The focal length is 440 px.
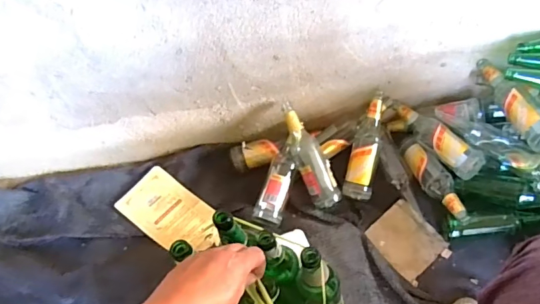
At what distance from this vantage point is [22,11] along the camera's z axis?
0.826 meters

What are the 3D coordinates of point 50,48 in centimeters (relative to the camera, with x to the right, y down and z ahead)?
(-40.0, -19.3, 88.9)

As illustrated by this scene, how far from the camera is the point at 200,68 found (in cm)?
95.5

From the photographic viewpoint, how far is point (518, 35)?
94.9cm

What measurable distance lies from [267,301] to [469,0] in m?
0.700

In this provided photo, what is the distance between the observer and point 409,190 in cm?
102.2

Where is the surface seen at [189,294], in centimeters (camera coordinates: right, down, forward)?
(-8.0, 14.7, 47.4)

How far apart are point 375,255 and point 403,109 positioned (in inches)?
14.34

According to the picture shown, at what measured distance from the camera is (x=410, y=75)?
3.347ft

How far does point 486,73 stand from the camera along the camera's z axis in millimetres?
968

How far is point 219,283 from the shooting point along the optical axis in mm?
493

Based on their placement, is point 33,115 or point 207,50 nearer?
point 207,50

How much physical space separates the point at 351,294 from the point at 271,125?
1.501ft

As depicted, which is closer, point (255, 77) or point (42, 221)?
point (255, 77)

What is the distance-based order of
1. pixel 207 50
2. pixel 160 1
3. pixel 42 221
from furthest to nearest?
pixel 42 221 → pixel 207 50 → pixel 160 1

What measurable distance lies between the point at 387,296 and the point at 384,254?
0.110 meters

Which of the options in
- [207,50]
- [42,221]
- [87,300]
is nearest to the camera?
[207,50]

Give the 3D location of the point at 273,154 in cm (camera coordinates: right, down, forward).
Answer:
(1.4, 0.6, 110.8)

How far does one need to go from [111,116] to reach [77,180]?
0.725ft

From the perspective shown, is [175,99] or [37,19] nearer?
[37,19]

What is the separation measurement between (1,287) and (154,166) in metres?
0.400

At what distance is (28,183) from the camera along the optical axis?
1.182 metres

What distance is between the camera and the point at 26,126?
42.16 inches
